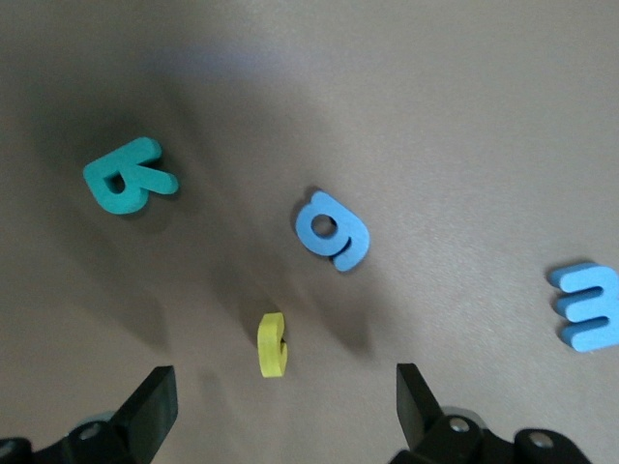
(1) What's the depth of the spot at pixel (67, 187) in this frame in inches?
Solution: 6.6
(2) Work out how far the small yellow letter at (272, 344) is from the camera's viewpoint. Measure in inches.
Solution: 5.9
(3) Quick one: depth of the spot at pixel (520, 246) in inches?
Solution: 6.4
